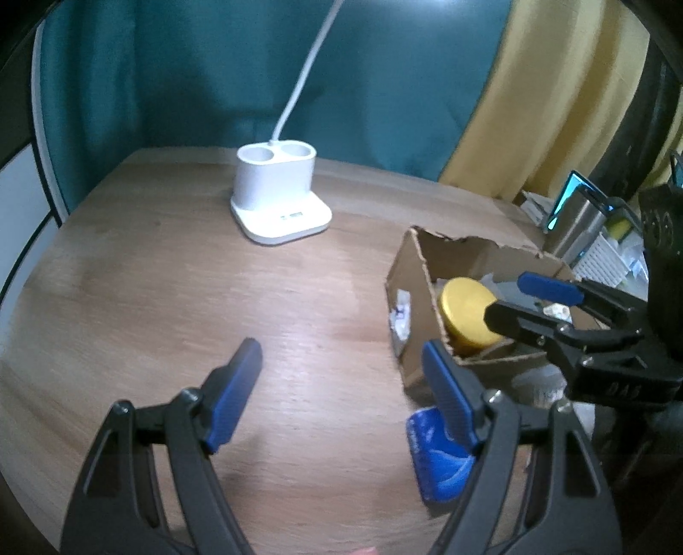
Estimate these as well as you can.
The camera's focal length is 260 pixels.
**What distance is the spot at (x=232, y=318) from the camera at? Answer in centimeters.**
19 cm.

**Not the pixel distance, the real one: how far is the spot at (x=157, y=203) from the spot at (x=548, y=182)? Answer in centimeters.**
81 cm.

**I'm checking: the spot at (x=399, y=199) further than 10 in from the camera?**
Yes.

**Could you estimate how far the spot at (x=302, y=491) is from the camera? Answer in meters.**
0.12 m.

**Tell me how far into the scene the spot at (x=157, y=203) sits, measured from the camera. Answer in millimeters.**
260 mm.

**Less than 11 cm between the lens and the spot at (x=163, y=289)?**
No.

